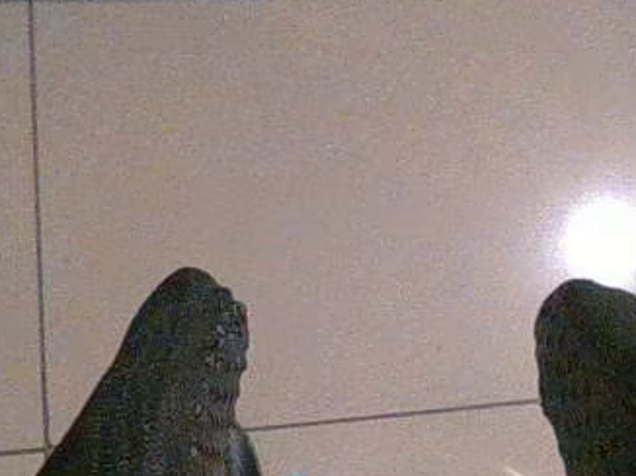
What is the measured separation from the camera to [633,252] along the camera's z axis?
69.3cm

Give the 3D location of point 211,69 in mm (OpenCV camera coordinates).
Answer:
(-89, -141, 676)

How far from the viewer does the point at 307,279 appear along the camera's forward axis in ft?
2.14

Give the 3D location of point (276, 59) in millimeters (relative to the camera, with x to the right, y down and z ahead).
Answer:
(-36, -152, 685)

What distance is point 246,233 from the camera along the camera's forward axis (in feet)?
2.14

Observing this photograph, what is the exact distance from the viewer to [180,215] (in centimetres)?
64.9

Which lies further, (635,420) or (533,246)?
(533,246)

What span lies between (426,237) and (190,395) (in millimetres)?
607

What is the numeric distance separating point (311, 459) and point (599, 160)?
1.190 ft

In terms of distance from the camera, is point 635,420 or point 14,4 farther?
point 14,4

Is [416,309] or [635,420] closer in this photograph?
[635,420]

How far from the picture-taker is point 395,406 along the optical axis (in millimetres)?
638

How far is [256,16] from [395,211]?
0.20 m

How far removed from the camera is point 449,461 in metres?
0.63

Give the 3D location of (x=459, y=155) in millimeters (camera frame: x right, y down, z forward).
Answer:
(122, -71, 690)

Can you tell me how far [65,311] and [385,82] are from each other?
0.33m

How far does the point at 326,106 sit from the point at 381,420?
0.874 feet

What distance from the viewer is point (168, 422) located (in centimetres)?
7.0

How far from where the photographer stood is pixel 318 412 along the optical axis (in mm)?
631

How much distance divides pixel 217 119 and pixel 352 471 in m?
0.31

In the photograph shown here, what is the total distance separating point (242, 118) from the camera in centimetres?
67.1
